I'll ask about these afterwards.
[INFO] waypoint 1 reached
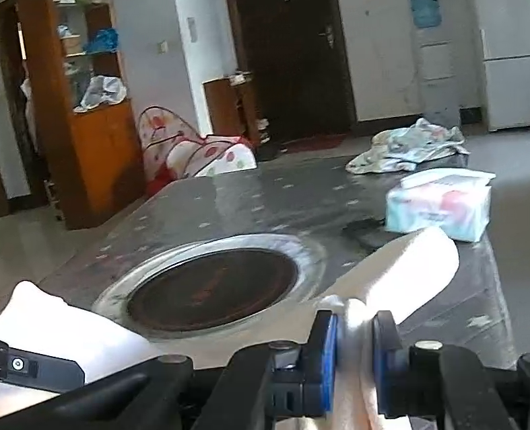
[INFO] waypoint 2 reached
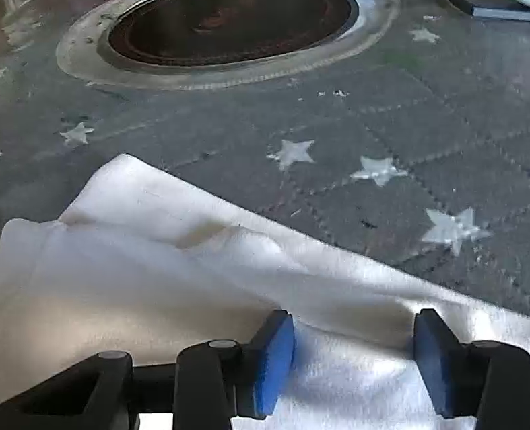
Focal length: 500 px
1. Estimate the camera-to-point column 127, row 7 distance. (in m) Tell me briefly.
The range from the camera to point column 127, row 7 is 0.477 m.
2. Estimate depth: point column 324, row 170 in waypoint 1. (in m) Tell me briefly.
From the lens, point column 324, row 170 in waypoint 1 is about 1.049 m away.
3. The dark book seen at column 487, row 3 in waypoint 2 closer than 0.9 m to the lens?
Yes.
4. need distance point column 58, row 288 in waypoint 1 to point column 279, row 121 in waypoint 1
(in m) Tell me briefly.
Point column 58, row 288 in waypoint 1 and point column 279, row 121 in waypoint 1 are 4.115 m apart.
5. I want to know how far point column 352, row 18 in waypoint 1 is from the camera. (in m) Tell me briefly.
The depth of point column 352, row 18 in waypoint 1 is 4.157 m.
